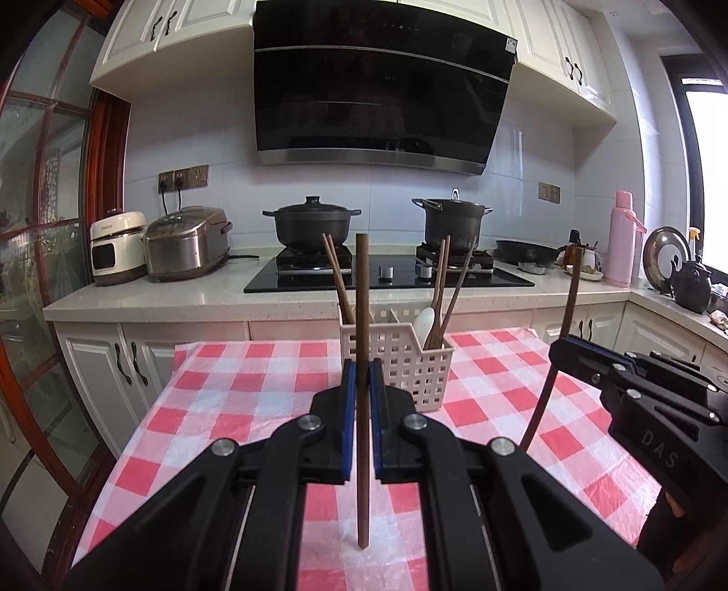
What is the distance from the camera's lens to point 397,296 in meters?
0.606

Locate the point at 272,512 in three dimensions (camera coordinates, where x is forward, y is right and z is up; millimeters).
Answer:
(41, -18, -42)

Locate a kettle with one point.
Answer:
(692, 282)

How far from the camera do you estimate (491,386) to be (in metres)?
0.433

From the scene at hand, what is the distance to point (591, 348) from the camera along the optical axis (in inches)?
4.45

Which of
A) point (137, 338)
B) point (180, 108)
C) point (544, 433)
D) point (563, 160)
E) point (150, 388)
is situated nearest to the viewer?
point (544, 433)

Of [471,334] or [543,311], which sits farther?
[543,311]

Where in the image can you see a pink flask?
[621,237]

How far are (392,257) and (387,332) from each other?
0.740 metres

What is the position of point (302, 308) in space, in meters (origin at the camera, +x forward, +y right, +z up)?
(0.562, -0.122, -0.018)

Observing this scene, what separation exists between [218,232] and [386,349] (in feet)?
2.475

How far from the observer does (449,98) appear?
781 millimetres

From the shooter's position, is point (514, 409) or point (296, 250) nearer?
point (514, 409)

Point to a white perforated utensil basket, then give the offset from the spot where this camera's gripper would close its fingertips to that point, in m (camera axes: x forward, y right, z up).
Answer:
[401,359], offset (0.210, 0.047, -0.040)

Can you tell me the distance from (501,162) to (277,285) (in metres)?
1.154

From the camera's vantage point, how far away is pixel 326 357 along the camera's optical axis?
0.536 metres

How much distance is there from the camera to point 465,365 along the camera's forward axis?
50.6 centimetres

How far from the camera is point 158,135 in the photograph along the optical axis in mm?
838

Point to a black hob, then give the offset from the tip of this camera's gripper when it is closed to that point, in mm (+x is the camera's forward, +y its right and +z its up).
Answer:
[387,273], offset (557, 60, 98)

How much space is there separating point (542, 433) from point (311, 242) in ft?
2.294

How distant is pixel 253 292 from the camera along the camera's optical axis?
1.996ft

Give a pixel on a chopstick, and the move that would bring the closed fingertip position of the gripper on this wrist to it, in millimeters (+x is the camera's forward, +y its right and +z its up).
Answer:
(363, 318), offset (-4, 0, 26)

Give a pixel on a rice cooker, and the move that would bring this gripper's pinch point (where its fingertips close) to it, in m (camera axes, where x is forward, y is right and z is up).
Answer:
(187, 243), offset (0.561, -0.510, 0.196)
